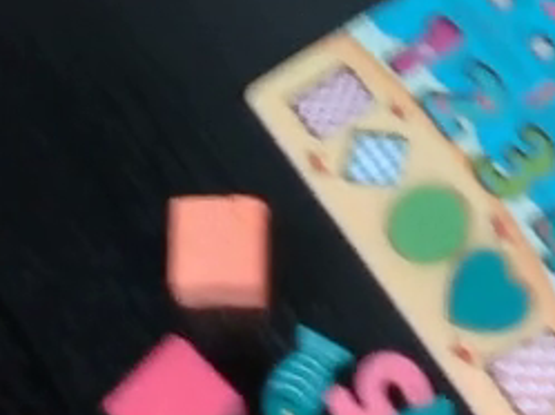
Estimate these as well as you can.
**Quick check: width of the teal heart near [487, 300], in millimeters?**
Around 32 millimeters across.

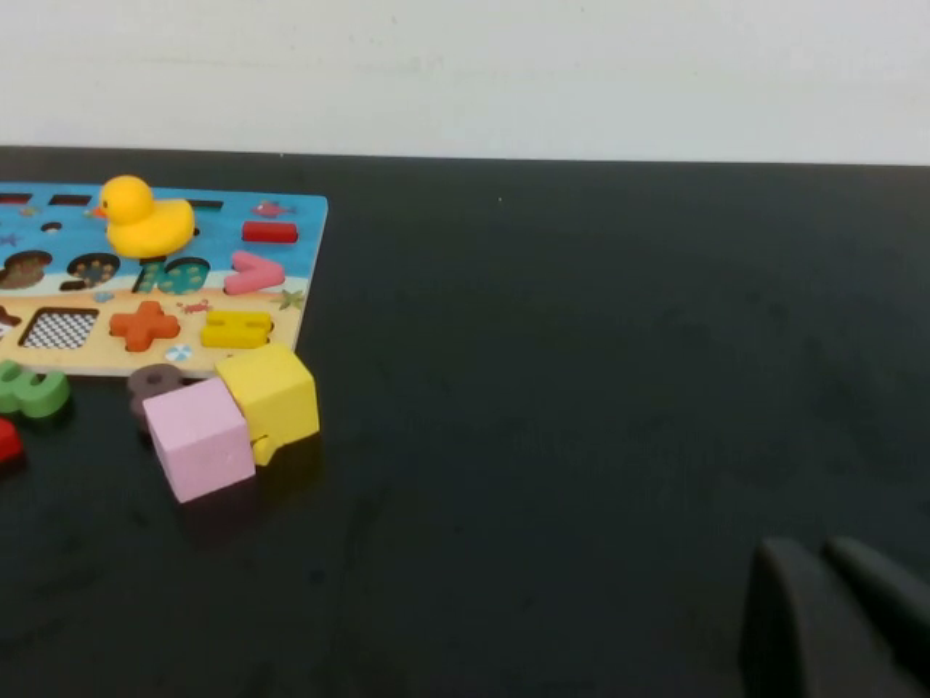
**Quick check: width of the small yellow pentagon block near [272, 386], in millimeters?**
Around 34 millimeters across.

